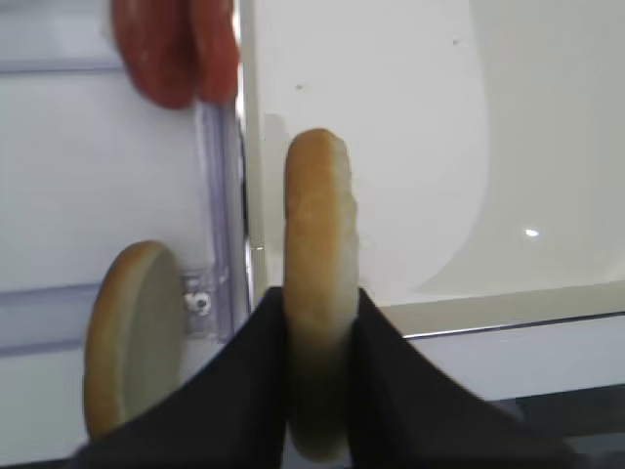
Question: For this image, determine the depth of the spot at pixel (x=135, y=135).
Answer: 249 millimeters

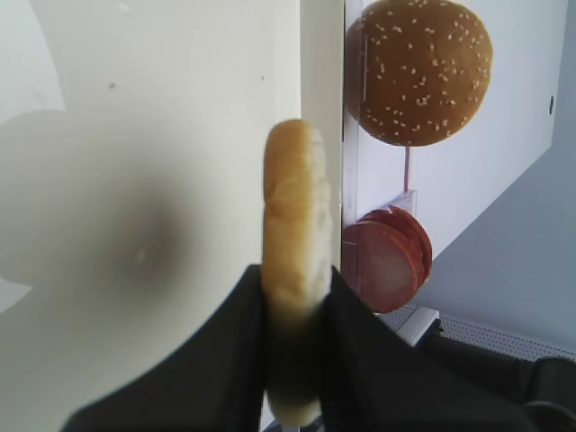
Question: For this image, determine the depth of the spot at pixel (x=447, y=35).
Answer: 246 millimeters

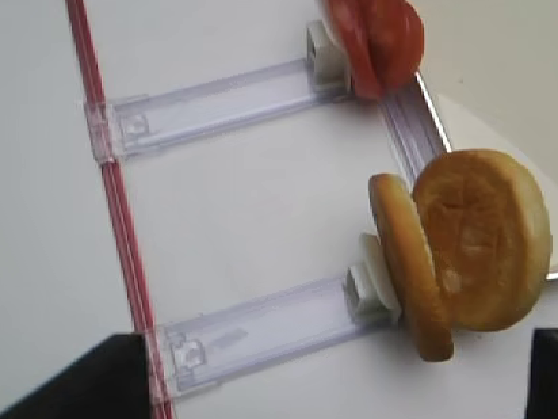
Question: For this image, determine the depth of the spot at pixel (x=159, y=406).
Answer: 343 millimeters

